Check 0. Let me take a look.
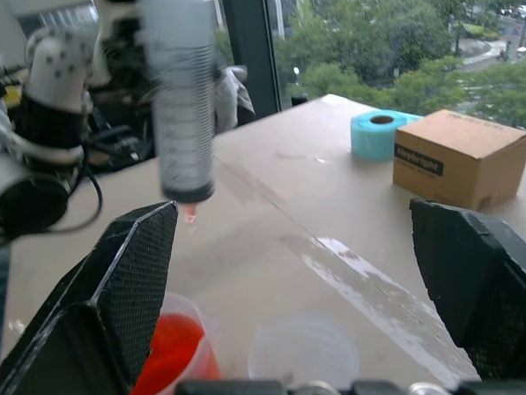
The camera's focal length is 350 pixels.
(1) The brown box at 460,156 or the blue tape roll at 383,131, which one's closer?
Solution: brown box
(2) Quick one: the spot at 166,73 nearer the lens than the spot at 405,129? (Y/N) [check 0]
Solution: Y
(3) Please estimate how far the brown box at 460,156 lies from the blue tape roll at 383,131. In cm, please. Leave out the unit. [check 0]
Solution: 17.1
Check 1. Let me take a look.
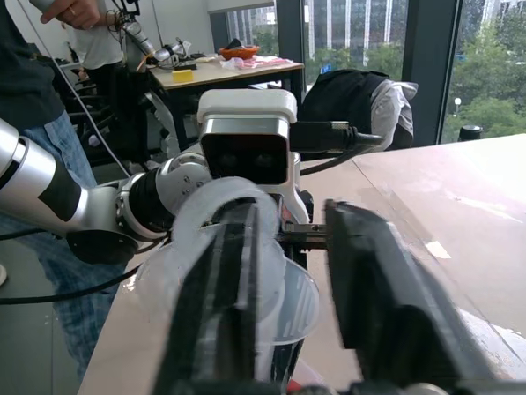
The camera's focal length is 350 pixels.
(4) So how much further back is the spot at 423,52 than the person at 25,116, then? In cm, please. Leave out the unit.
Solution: 40.4
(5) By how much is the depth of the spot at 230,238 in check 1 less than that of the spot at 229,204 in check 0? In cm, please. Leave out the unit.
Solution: 47.0
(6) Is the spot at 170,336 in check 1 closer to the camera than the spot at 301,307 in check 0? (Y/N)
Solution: Y
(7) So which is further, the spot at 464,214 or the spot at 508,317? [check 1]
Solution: spot at 464,214
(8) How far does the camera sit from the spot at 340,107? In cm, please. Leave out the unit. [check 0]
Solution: 81.3
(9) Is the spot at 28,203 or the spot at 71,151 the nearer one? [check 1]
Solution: spot at 28,203
